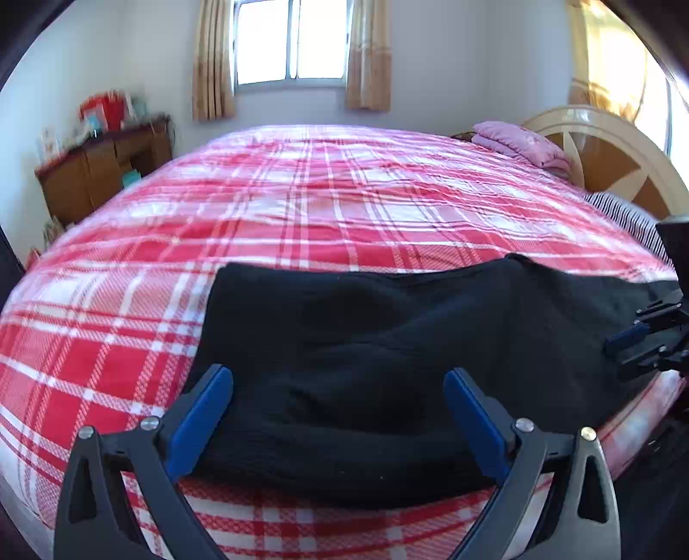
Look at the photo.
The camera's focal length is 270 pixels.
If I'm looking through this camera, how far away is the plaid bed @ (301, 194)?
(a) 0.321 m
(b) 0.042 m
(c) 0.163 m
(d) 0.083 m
(a) 0.321 m
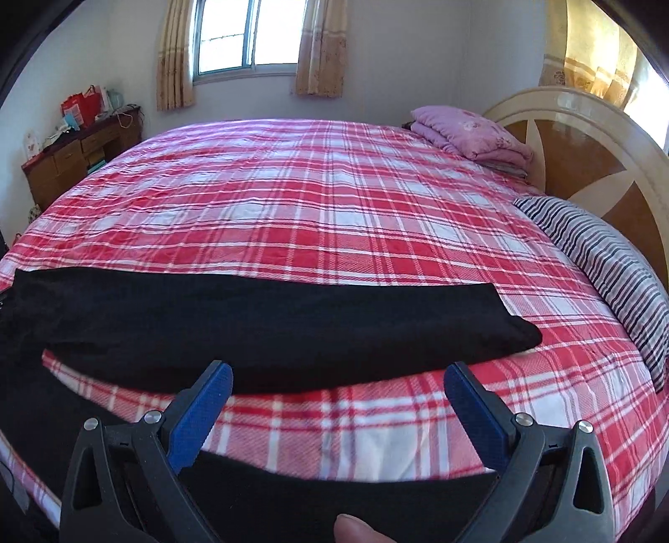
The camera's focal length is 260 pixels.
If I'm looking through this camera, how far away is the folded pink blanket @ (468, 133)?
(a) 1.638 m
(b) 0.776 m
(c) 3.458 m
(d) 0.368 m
(b) 0.776 m
